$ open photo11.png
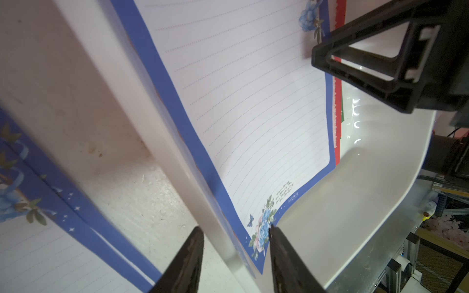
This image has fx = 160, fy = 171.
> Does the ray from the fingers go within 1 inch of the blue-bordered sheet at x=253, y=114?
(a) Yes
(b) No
b
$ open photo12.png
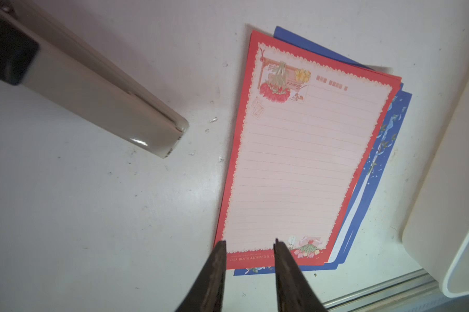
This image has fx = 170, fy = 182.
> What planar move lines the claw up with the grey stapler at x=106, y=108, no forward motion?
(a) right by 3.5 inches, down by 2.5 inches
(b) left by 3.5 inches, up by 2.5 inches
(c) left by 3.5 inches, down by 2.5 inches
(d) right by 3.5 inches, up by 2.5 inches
b
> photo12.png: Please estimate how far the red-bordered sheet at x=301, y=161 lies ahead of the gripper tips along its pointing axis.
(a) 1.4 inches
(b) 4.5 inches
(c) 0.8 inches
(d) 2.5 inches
b
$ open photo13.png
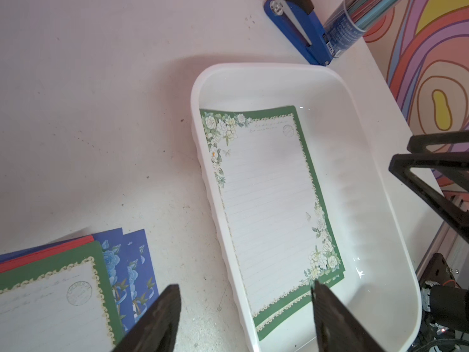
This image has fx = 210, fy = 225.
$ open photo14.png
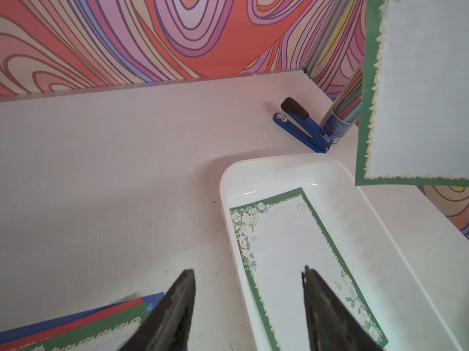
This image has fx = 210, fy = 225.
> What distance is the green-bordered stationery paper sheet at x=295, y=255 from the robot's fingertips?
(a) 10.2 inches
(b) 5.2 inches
a
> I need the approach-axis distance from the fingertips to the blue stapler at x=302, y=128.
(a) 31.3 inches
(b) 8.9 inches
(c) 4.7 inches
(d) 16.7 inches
d
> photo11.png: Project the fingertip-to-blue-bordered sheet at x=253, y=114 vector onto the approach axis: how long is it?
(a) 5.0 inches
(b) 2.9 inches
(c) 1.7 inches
b
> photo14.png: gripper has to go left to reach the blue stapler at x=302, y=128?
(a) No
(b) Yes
a
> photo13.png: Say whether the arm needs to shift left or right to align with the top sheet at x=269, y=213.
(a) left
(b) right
b
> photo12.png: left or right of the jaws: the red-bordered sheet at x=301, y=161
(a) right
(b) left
a
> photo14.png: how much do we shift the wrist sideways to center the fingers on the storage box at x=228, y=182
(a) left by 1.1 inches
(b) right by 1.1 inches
a
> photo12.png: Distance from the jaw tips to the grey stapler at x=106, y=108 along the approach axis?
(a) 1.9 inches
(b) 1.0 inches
a
